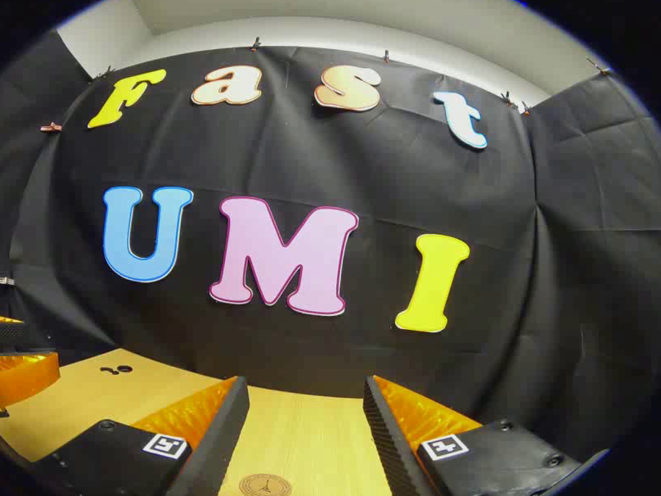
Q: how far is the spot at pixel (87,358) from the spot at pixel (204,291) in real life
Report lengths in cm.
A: 56.2 cm
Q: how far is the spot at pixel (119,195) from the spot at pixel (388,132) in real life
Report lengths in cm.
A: 82.3 cm
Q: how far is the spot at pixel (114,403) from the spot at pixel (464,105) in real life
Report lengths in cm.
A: 143.1 cm
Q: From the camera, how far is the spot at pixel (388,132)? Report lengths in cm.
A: It's about 67.3 cm away.
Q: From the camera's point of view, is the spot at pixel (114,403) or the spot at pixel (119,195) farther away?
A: The spot at pixel (119,195) is further away.
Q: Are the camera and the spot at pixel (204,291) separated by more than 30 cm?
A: Yes
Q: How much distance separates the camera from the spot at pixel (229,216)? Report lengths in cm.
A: It's 64.6 cm away.
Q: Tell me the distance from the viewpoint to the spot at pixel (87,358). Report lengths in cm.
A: Estimated at 52.2 cm.
